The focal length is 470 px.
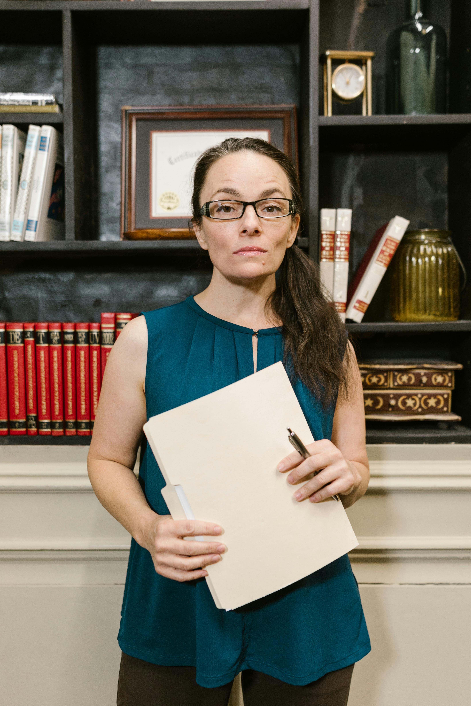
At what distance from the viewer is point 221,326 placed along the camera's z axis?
897 millimetres

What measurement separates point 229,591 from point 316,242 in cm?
87

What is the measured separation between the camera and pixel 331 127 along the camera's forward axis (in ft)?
4.22

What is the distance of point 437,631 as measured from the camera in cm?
134

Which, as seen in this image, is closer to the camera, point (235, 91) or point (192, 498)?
point (192, 498)

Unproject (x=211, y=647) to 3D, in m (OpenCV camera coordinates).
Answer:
(-0.04, 0.51, 0.82)

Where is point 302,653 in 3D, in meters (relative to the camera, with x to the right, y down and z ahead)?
(0.12, 0.52, 0.82)

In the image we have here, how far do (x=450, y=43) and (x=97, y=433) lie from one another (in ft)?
5.04

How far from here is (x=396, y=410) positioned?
1323mm

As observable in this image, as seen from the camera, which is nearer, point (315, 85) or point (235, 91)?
point (315, 85)

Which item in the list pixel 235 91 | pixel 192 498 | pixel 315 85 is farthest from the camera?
pixel 235 91

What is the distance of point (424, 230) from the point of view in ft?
4.39

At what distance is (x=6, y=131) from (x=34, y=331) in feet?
1.72

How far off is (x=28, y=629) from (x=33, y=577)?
143 millimetres

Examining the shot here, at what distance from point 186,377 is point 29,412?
2.18 feet

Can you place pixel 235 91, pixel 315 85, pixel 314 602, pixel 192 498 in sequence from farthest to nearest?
1. pixel 235 91
2. pixel 315 85
3. pixel 314 602
4. pixel 192 498

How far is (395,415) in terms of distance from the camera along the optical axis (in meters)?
1.32

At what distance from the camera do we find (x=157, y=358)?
0.85 meters

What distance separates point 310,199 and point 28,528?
1196 millimetres

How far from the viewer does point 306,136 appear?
4.21ft

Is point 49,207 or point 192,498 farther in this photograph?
point 49,207

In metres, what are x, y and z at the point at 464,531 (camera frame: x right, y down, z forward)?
(0.64, 0.50, 1.33)

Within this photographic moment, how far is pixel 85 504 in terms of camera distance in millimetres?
1343
